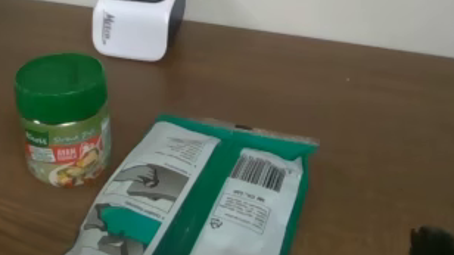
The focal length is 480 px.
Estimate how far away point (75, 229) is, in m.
0.33
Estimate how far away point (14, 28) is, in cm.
64.2
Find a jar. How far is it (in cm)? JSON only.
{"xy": [59, 81], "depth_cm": 33.8}
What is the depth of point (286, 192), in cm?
33.9
